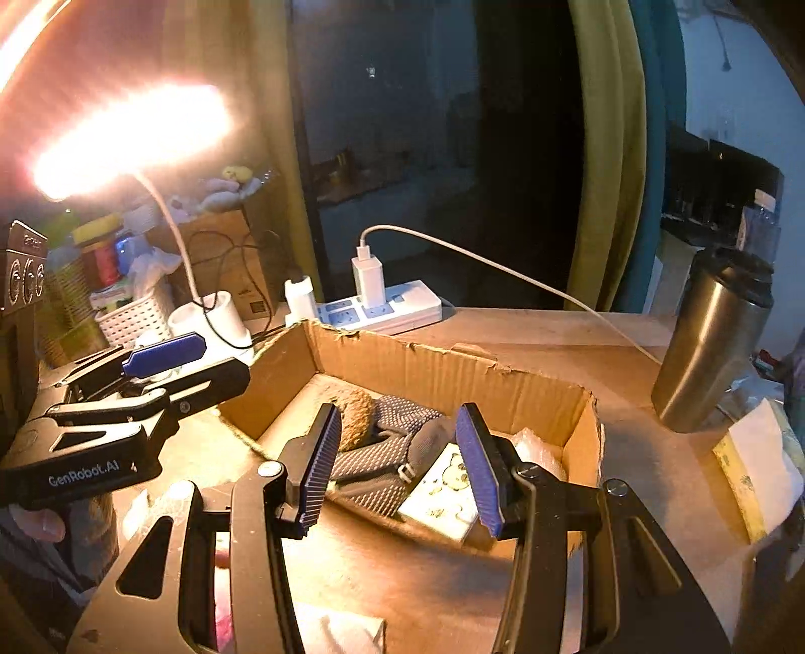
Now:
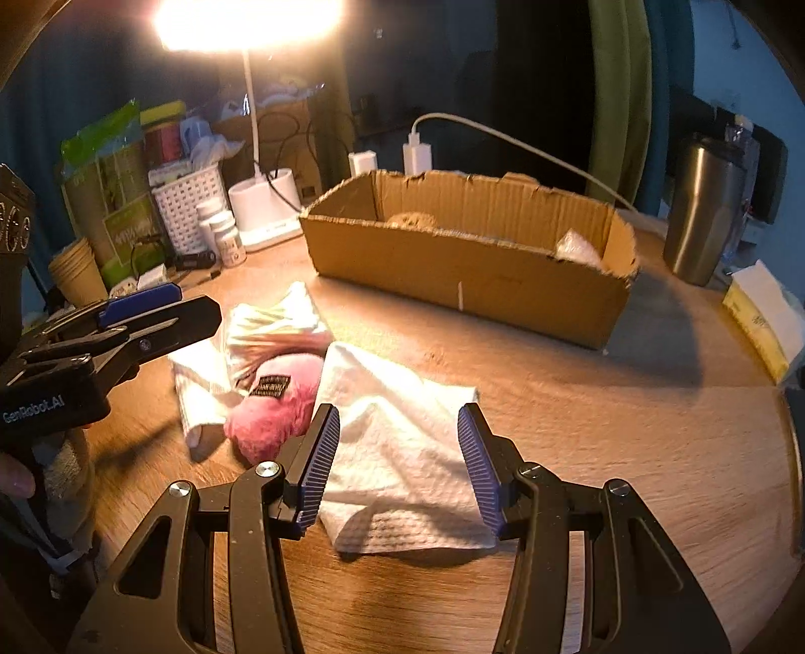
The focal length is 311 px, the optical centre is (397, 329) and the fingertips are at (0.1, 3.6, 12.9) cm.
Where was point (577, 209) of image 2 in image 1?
[544, 391]
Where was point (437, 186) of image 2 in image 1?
[375, 350]
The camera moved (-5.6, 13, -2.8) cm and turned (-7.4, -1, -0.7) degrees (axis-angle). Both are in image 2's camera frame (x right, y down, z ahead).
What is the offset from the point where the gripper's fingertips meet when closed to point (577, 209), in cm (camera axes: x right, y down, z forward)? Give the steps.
Same point in image 1: (544, 391)
Lens distortion: too large to triangulate
Depth: about 23.3 cm
Right of the camera: about 16.4 cm
Down from the camera: about -10.9 cm
From the fingertips = (right, down, depth) - fingertips = (16.4, -10.9, 23.3) - (0.1, 3.6, 12.9) = (16.3, -14.5, 10.4) cm
Between the fingers? no
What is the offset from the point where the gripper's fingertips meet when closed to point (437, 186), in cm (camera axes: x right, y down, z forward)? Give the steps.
Same point in image 1: (375, 350)
Lens distortion: too large to triangulate
Depth: about 29.3 cm
Right of the camera: about 4.1 cm
Down from the camera: about -14.6 cm
From the fingertips = (right, down, depth) - fingertips = (4.1, -14.6, 29.3) - (0.1, 3.6, 12.9) = (4.0, -18.2, 16.4) cm
Between the fingers? no
